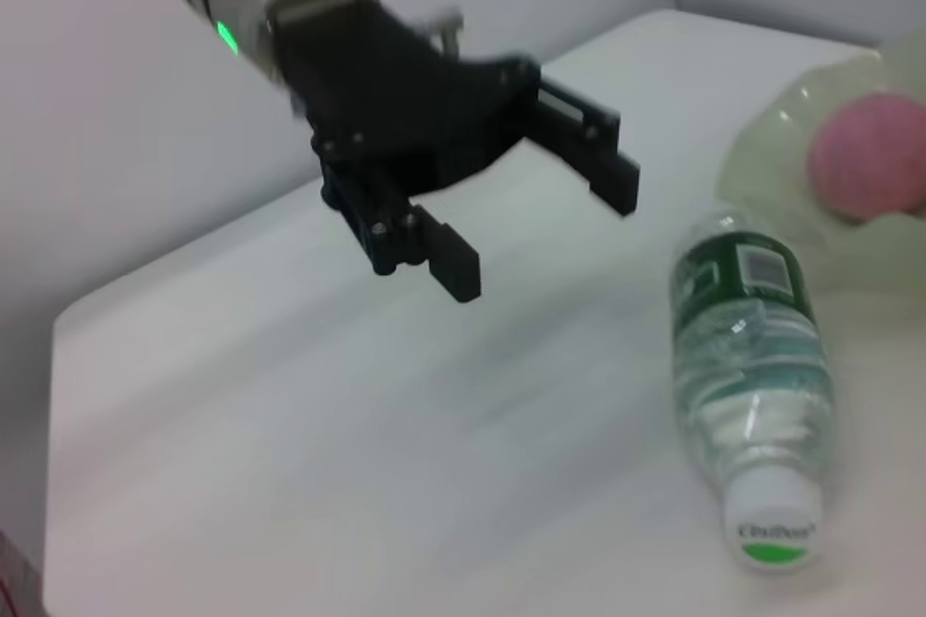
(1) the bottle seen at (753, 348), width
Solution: 58 millimetres
